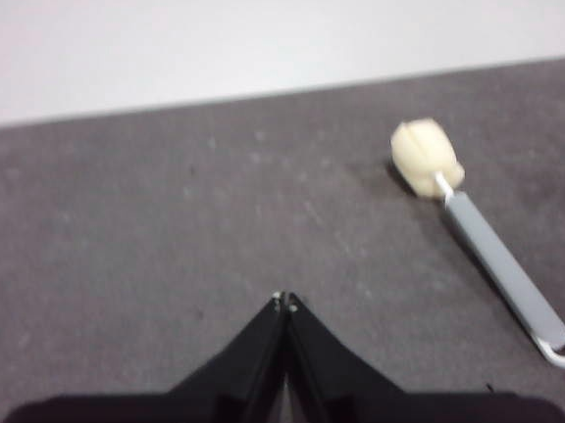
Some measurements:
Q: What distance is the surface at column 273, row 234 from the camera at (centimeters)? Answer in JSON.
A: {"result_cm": 38.8}
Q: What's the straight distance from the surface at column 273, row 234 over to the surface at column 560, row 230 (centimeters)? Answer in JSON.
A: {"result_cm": 23.7}
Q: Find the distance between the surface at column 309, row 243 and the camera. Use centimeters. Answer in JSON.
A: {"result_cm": 37.3}
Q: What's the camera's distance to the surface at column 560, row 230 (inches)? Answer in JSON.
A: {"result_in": 14.4}
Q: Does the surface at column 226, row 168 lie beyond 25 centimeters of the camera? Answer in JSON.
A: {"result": true}
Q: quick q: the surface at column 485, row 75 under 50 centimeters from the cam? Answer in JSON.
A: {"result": false}
